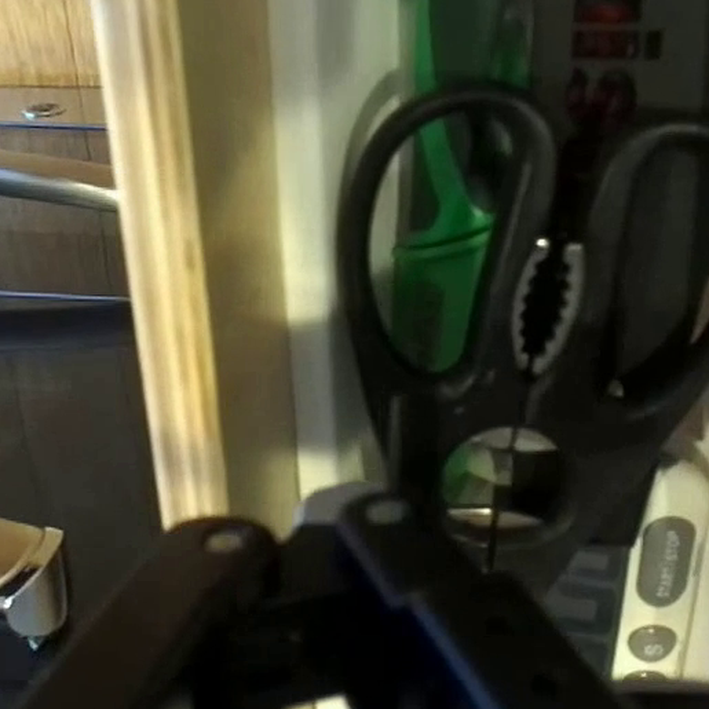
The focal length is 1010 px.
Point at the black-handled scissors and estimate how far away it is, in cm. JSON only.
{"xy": [423, 405], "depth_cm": 20.5}
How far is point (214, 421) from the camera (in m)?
0.161
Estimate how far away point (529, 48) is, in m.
0.194
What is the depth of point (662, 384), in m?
0.205
